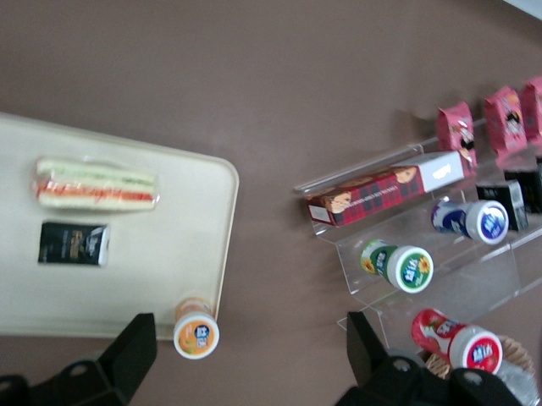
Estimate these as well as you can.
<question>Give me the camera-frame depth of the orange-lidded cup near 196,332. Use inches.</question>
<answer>About 15.7 in.</answer>
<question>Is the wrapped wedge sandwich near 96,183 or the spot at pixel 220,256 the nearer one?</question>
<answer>The wrapped wedge sandwich near 96,183.</answer>
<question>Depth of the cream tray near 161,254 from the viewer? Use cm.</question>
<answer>About 46.4 cm.</answer>
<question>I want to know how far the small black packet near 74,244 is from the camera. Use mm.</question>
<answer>About 406 mm.</answer>
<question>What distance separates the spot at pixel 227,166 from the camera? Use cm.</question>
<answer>About 48.8 cm.</answer>
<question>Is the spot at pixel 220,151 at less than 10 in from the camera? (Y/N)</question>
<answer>N.</answer>
